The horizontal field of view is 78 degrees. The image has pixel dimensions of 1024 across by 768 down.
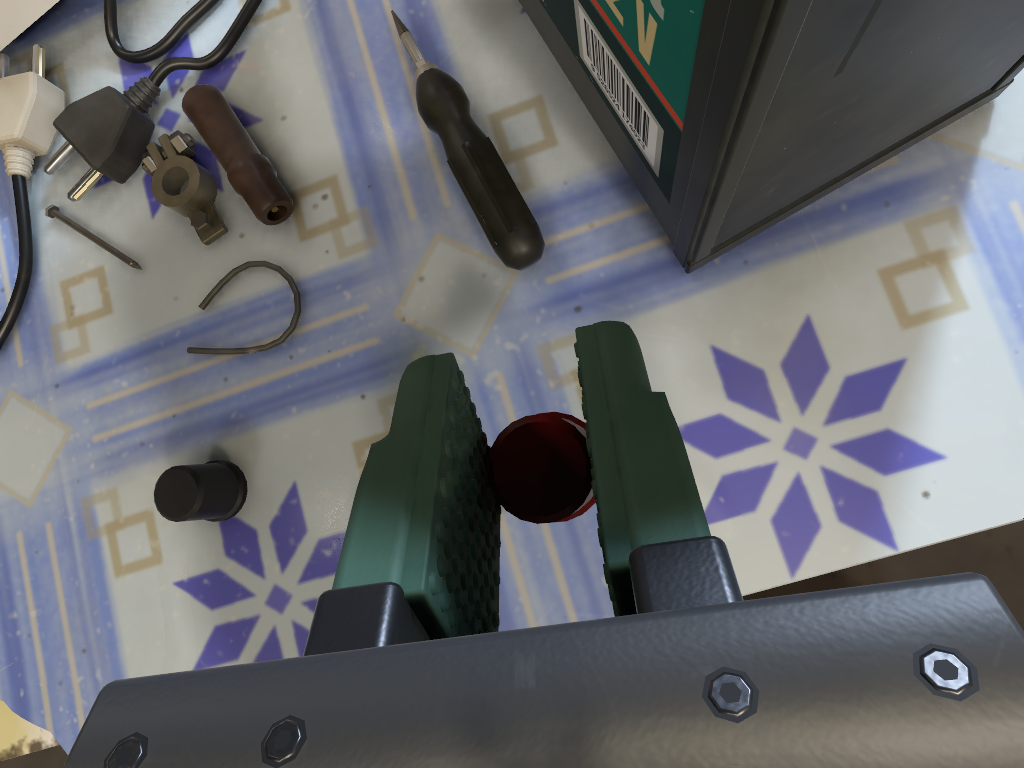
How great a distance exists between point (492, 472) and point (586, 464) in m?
0.02

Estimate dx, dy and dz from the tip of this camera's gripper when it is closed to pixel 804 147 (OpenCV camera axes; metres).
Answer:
(0.076, -0.070, 0.043)

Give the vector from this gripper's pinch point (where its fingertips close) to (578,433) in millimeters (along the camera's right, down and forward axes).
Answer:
(8, 4, -9)

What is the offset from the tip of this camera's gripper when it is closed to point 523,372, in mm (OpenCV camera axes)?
(0, -10, 116)

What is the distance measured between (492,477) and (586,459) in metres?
0.02

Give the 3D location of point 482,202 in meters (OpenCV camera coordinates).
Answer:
(-0.011, -0.068, 0.239)

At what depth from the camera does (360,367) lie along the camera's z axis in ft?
0.85

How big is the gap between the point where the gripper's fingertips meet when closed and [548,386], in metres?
0.11

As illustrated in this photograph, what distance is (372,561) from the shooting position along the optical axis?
0.281 feet

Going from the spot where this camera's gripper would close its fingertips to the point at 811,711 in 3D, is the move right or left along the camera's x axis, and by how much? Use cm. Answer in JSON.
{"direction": "right", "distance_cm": 2.1}

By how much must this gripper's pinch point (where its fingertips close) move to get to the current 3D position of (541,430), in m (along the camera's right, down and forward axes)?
(0.001, 0.003, -0.009)

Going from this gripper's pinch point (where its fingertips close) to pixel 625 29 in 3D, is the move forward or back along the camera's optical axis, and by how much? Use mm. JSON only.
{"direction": "forward", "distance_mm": 33}

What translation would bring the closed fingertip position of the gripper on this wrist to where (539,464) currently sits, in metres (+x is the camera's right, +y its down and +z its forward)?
(0.001, 0.010, -0.010)

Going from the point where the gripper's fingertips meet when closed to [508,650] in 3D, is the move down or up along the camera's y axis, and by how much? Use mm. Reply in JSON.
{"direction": "down", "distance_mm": 22}

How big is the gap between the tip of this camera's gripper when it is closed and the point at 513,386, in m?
0.12

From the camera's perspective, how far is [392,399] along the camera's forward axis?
255 mm

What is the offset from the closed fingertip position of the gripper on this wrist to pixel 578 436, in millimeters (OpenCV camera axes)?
(8, 5, -10)

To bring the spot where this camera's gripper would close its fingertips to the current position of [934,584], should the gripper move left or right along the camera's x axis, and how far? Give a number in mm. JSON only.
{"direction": "right", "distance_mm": 35}

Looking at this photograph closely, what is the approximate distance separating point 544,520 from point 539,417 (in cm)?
2.0

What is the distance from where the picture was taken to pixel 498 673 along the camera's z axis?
2.49 inches
